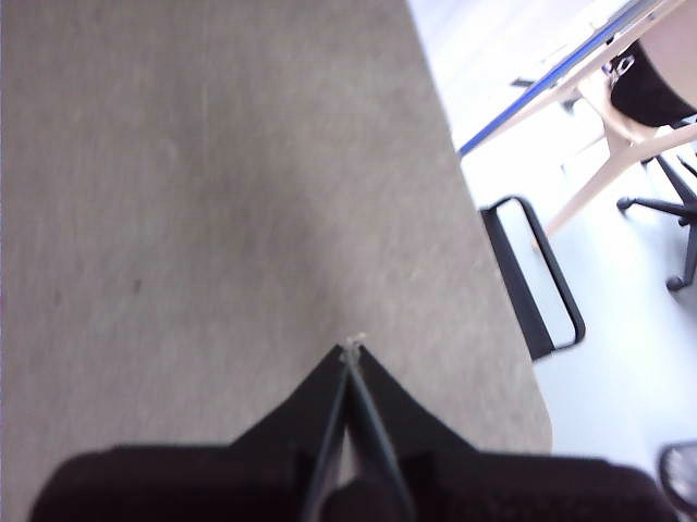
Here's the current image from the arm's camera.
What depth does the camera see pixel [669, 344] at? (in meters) 2.075 m
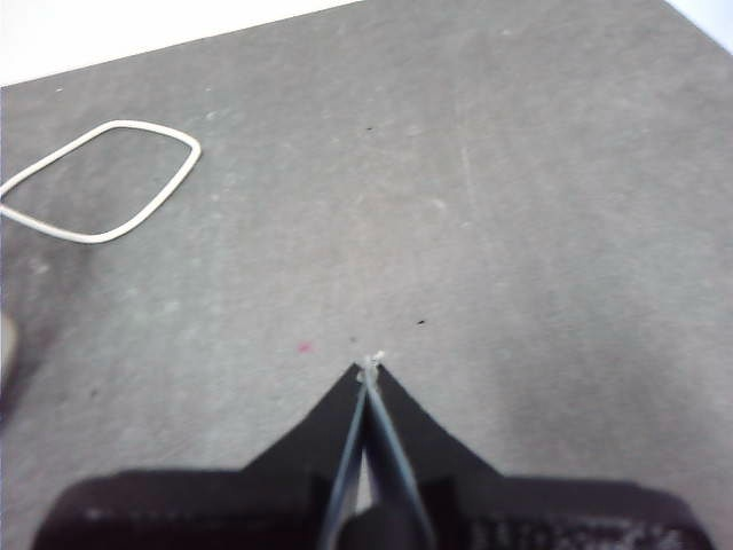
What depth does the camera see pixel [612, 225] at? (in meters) 0.408 m
